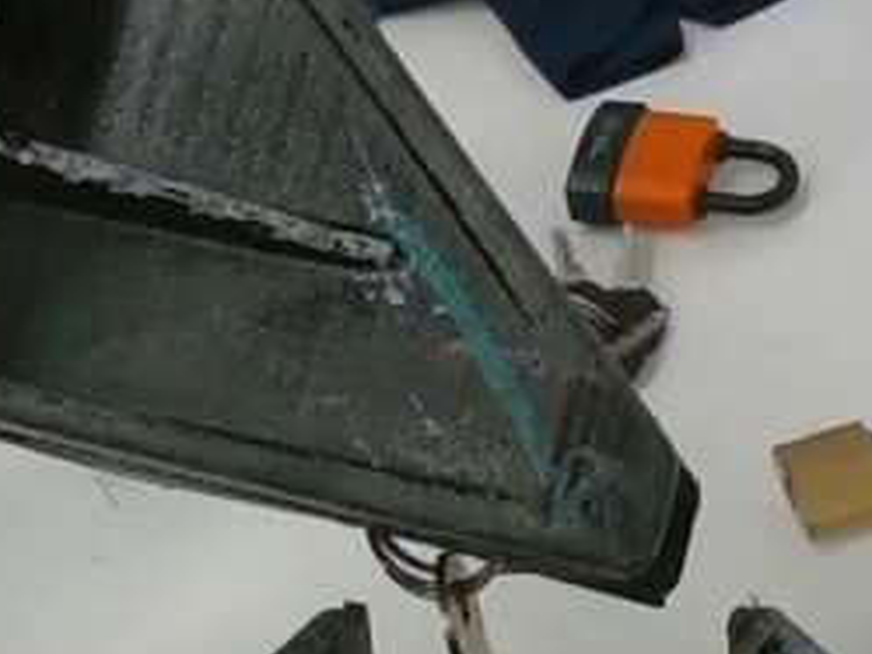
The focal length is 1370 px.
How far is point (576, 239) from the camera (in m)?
0.457
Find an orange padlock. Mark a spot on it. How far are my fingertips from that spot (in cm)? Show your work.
Where the fingertips would meet: pixel (549, 631), depth ≈ 14.9 cm
Orange padlock: pixel (649, 166), depth ≈ 44.1 cm
Ahead = object depth - fingertip depth = 44.1 - 14.9 = 29.2 cm
Right of the fingertips ≈ 2.9 cm
Down from the fingertips ≈ -11.7 cm
Total distance = sqrt(ahead^2 + right^2 + down^2) = sqrt(29.2^2 + 2.9^2 + (-11.7)^2) = 31.6 cm
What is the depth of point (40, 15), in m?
0.132
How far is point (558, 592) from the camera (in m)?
0.375
